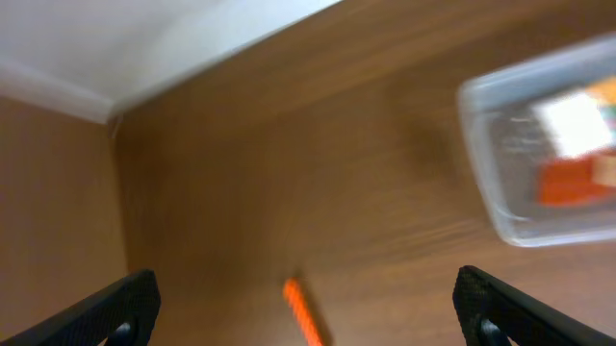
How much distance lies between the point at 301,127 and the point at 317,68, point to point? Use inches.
4.0

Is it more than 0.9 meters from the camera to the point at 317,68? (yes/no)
No

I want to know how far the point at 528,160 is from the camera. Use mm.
397

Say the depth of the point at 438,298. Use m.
0.418

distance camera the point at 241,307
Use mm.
524

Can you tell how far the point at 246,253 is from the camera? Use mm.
529

